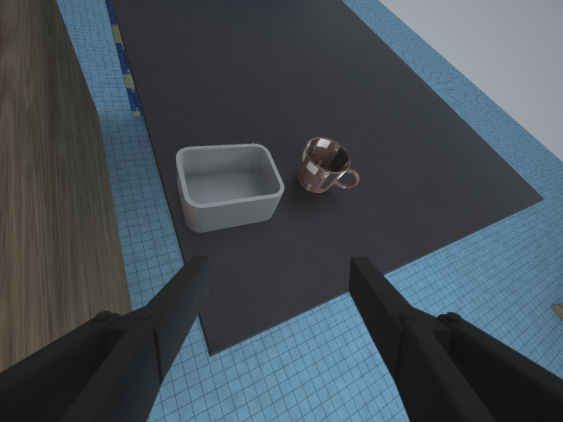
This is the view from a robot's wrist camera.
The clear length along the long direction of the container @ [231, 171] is 0.143 meters.
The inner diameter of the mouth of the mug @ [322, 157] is 0.090 meters.
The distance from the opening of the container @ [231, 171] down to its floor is 0.068 meters.
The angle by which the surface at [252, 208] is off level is 90 degrees.
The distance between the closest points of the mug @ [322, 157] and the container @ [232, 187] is 0.072 meters.
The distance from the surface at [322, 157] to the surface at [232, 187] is 0.211 meters.
